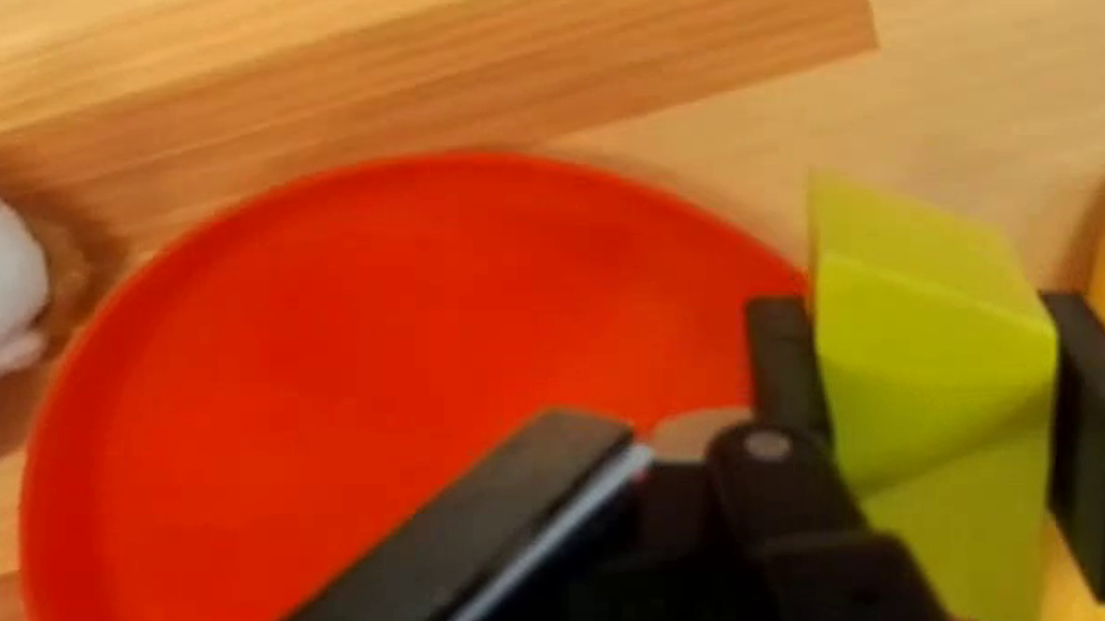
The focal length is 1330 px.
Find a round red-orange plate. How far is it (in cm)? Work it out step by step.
Position in the image: (435, 294)
Edges: (22, 563), (679, 200)
Apparent size = √((679 - 22)² + (563 - 200)²) = 751 px
True size ≈ 15.2 cm
Distance from the camera = focal length · true size / apparent size = 1330 · 15.2 / 751 = 26.9 cm
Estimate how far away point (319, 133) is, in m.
0.26
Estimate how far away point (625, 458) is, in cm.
12.2
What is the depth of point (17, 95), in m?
0.26
